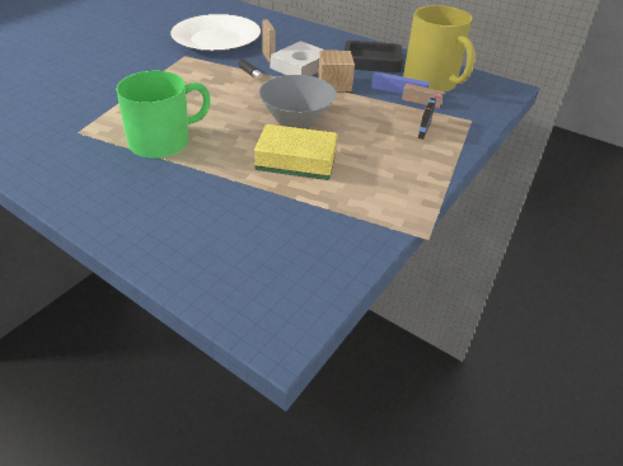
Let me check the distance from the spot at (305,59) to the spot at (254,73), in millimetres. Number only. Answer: 94
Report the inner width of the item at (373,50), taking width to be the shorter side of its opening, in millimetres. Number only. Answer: 52
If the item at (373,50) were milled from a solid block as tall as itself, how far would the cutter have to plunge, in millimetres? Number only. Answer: 12
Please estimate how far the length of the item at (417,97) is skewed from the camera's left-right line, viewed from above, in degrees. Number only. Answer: 24
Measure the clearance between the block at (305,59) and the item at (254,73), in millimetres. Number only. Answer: 30
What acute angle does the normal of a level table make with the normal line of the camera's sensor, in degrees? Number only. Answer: 47
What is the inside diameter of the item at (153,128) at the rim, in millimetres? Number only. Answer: 79
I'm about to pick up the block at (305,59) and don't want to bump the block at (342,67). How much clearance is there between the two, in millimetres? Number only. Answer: 13
